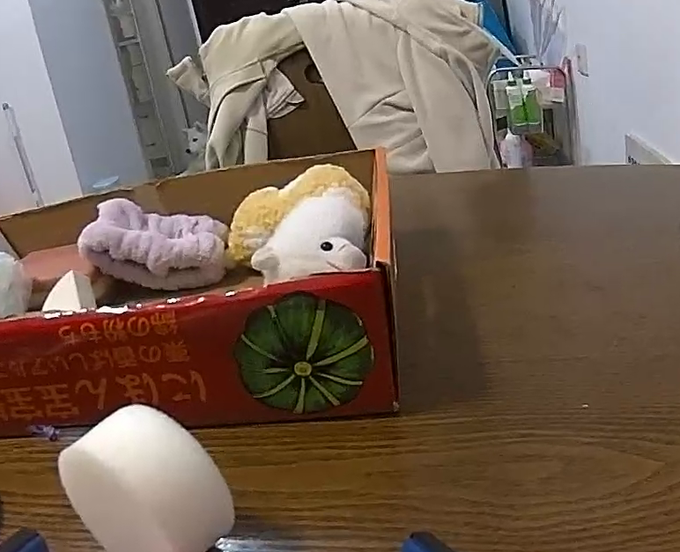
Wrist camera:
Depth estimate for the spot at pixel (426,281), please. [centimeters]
Estimated at 41.3 cm.
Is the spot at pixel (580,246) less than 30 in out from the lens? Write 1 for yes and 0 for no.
1
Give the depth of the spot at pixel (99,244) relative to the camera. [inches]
It's roughly 16.6 in from the lens.
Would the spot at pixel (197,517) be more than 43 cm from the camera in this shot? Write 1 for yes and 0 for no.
0
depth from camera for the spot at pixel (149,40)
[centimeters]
388.9 cm from the camera.
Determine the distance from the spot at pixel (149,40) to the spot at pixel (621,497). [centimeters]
My estimate is 420.3 cm.
